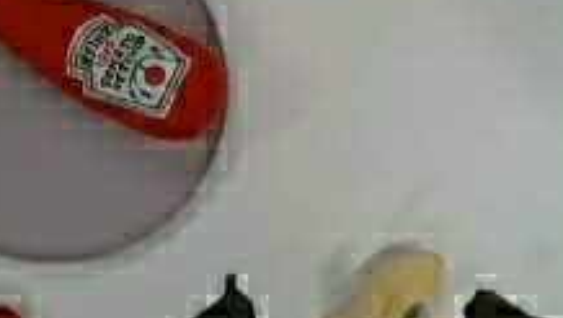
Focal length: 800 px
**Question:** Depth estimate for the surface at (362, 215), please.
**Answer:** 586 mm

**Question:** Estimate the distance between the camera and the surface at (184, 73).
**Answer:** 508 mm

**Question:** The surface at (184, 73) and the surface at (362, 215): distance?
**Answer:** 173 mm

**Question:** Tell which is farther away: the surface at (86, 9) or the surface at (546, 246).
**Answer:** the surface at (546, 246)

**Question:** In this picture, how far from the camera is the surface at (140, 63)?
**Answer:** 505 mm

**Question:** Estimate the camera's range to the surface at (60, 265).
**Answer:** 555 mm

